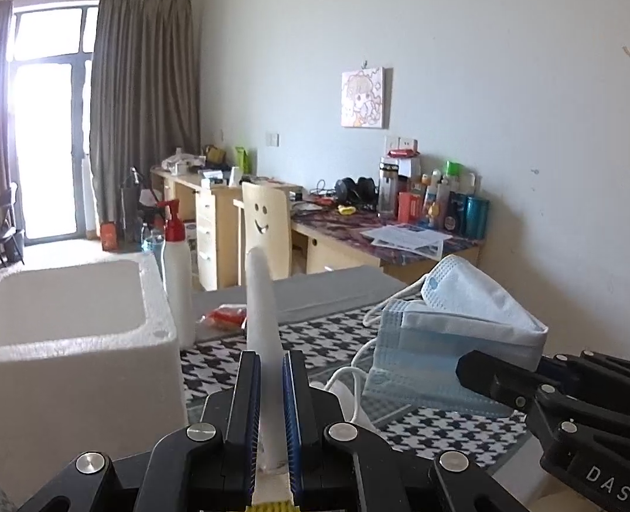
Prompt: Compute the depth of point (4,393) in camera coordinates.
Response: 145 mm.

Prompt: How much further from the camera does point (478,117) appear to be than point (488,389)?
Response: 1039 mm.

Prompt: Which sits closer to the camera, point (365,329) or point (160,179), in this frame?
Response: Point (365,329).

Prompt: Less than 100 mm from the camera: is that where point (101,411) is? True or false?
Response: False.

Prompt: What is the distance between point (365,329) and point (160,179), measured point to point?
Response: 3061 mm.

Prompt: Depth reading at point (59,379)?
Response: 163 mm.

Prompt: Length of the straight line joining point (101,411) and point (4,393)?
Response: 65 mm.

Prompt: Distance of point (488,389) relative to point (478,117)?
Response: 1304 mm.

